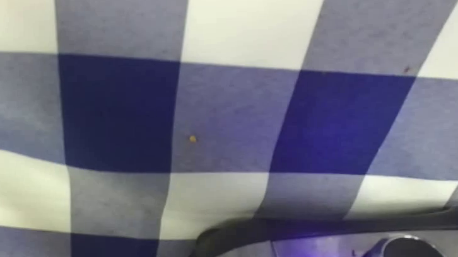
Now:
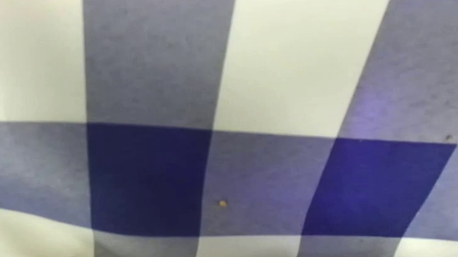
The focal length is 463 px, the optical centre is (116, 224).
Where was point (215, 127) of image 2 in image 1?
[183, 59]
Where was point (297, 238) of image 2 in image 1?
[265, 175]
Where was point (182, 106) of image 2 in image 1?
[150, 36]
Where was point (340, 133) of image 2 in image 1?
[304, 65]
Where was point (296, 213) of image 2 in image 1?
[264, 150]
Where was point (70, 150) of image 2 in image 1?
[42, 81]
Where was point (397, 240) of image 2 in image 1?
[360, 178]
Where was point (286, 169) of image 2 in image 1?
[252, 103]
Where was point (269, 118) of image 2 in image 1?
[234, 49]
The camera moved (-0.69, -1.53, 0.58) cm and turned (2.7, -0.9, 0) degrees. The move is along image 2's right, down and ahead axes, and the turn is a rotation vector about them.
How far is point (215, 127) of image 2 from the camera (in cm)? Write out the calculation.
Same point in image 1: (183, 59)
Lens distortion: small
Corrected for the turn = (183, 59) rotated by (-2.7, 0.9, 0) degrees = (189, 83)
Disparity in y = 83 − 127 = -44 px
Pixels from centre = 83 − 224 = -141 px
Depth = (focal length × move down − pixels from centre × move ahead) / disparity = (463 × (-1.53) − (-141) × 0.58) / (-44) = (-708.39 − (-81.78)) / (-44) = -626.61 / (-44) = 14.2 cm
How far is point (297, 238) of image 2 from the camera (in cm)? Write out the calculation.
Same point in image 1: (265, 175)
Lens distortion: small
Corrected for the turn = (265, 175) rotated by (-2.7, 0.9, 0) degrees = (272, 197)
Disparity in y = 197 − 238 = -41 px
Pixels from centre = 197 − 224 = -27 px
Depth = (focal length × move down − pixels from centre × move ahead) / disparity = (463 × (-1.53) − (-27) × 0.58) / (-41) = (-708.39 − (-15.66)) / (-41) = -692.73 / (-41) = 16.9 cm
